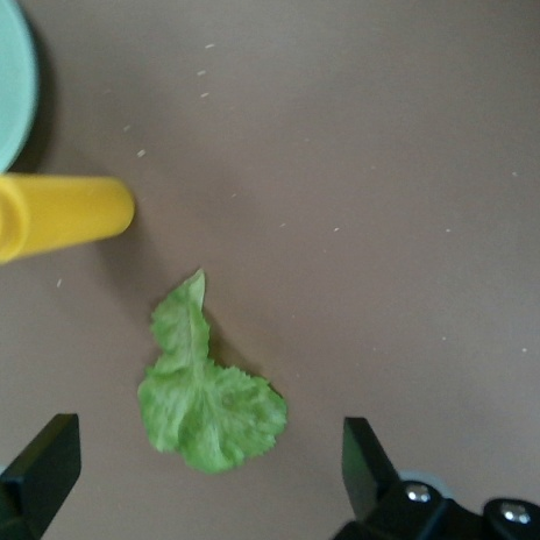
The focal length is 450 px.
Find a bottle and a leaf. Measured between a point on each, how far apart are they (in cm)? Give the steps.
Bottle: at (34, 220), depth ≈ 24.5 cm
Leaf: at (206, 400), depth ≈ 37.3 cm
Gap across the image ≈ 16.1 cm
Depth gap = 37.3 − 24.5 = 12.8 cm
Total distance = √(gap across the image² + depth gap²) = √(16.1² + 12.8²) = 20.6 cm
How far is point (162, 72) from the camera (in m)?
0.343
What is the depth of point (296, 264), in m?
0.347
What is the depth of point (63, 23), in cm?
35.3
